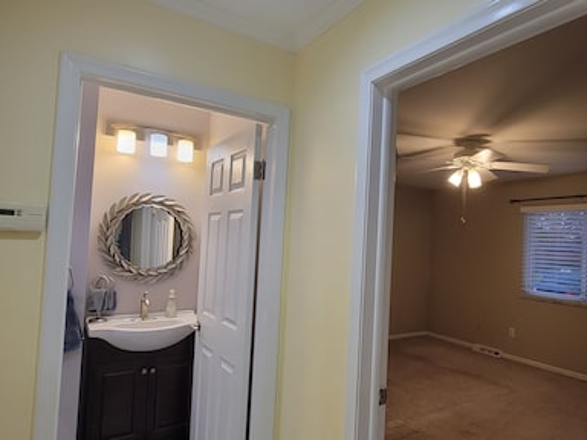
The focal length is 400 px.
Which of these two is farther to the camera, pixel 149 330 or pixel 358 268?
pixel 149 330

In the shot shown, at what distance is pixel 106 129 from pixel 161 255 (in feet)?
3.34

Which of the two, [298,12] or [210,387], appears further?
[210,387]

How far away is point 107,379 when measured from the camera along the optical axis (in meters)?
2.69

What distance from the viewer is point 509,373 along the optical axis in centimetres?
451

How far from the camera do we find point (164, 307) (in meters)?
3.33

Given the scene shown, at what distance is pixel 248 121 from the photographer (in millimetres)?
2168

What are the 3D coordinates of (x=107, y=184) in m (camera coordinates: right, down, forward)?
(-1.33, -0.26, 3.21)

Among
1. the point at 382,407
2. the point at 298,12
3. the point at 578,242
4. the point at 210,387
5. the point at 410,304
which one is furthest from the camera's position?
the point at 410,304

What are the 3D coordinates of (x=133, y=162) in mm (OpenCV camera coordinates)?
(-1180, -436, 3281)

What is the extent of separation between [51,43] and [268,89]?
2.69 ft

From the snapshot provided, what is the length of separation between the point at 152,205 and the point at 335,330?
2.23 metres

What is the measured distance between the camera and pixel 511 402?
363 centimetres

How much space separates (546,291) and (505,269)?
612 mm

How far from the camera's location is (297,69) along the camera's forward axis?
6.51 feet

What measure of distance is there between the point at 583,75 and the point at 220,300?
2303mm

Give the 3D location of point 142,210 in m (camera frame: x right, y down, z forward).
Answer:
(-1.12, -0.08, 3.31)

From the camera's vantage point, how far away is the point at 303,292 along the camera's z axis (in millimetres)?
1788

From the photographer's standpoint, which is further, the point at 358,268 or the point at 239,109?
the point at 239,109

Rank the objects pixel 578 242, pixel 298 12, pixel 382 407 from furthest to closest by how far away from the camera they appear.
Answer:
pixel 578 242 → pixel 298 12 → pixel 382 407

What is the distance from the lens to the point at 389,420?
3336mm

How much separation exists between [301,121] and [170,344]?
1779 millimetres

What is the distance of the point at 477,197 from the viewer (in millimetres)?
5828
